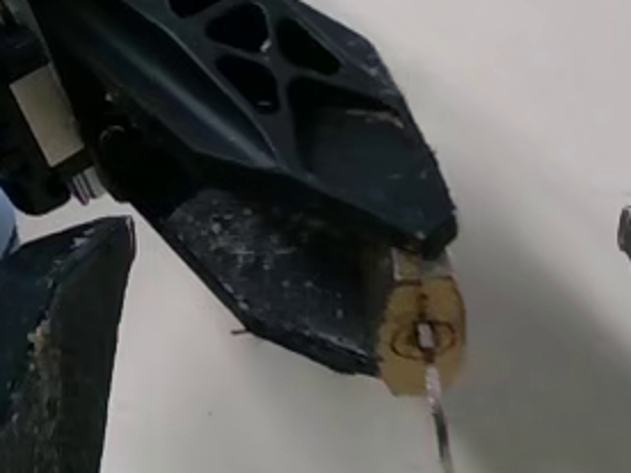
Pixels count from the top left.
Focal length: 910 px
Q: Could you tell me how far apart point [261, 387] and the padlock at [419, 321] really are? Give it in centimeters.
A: 12.7 cm
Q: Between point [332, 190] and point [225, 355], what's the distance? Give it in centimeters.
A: 14.5 cm
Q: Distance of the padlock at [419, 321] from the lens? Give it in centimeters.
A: 10.4 cm
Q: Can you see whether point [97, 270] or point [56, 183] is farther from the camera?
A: point [56, 183]
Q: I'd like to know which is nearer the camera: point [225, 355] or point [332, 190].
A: point [332, 190]
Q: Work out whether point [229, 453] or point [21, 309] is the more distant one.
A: point [229, 453]
